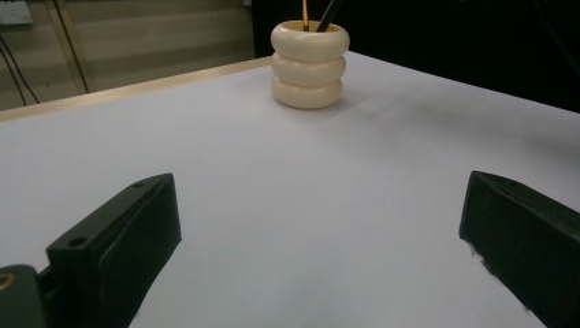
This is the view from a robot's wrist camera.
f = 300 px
<question>Find the real distance, not the image one, between the spot at pixel column 576, row 193 and the spot at pixel column 112, row 284. (Unit: cm)</question>
<answer>About 38.3 cm</answer>
<question>Distance of the spot at pixel column 576, row 193 from the lens? (Unit: cm)</question>
<answer>About 28.3 cm</answer>
<question>How far away does the spot at pixel column 453, row 97 sit from the point where this was shot? (Unit: cm)</question>
<answer>About 47.0 cm</answer>
